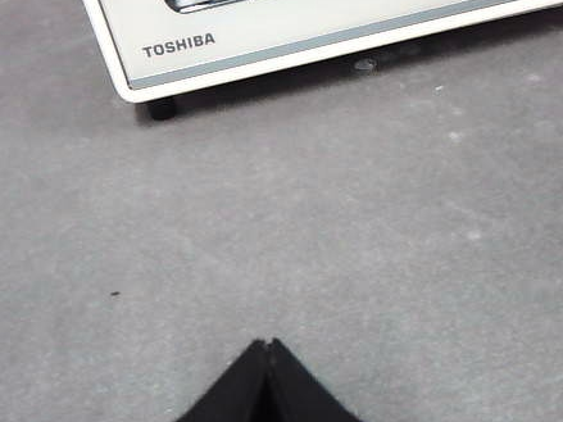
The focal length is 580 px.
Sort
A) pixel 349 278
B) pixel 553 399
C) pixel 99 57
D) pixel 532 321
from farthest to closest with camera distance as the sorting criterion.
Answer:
pixel 99 57
pixel 349 278
pixel 532 321
pixel 553 399

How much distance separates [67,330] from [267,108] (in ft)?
0.64

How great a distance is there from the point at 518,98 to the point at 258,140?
0.505ft

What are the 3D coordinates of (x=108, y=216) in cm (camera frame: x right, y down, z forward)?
(-9.5, 0.3, 31.9)

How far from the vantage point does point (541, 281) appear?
0.788 feet

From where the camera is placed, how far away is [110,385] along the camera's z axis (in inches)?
9.10

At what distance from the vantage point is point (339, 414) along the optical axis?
0.09 metres

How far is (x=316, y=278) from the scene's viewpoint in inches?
10.23

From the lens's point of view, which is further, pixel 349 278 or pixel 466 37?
pixel 466 37

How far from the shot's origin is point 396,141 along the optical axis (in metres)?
0.33

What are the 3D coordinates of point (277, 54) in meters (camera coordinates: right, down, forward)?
(-0.002, -0.096, 0.362)

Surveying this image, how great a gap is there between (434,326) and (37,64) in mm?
410

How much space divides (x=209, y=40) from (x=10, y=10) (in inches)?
14.48

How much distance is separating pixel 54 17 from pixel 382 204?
43.7 centimetres

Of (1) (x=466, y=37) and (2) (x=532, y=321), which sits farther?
(1) (x=466, y=37)

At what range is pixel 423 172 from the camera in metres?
0.31

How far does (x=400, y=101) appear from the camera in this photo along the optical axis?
14.35 inches

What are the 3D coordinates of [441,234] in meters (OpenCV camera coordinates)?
(0.074, 0.011, 0.270)

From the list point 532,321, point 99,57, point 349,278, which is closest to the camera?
point 532,321

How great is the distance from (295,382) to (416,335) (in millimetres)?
134

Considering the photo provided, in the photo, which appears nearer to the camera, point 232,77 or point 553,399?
point 553,399

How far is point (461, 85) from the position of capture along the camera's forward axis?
368mm

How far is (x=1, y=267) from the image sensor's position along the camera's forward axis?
298 mm
